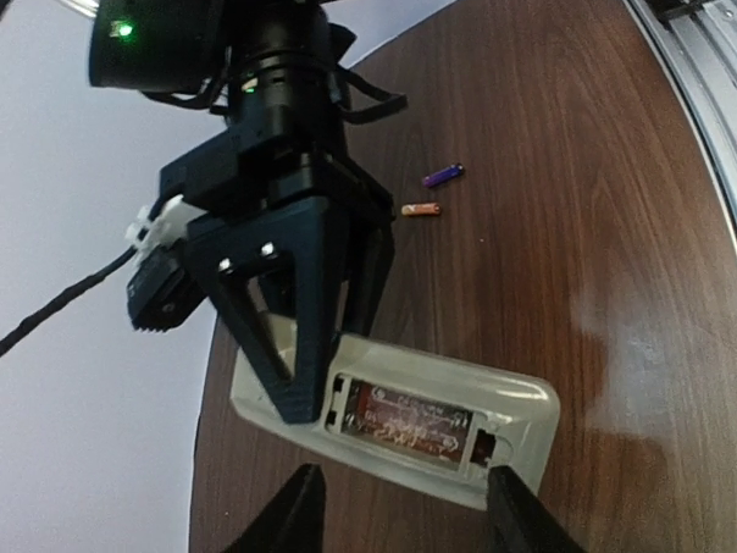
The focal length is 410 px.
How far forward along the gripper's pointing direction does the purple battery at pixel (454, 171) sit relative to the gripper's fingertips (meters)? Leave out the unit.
0.330
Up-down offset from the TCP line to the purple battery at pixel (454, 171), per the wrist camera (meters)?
up: 0.016
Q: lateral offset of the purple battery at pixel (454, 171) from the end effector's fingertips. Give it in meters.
right: 0.047
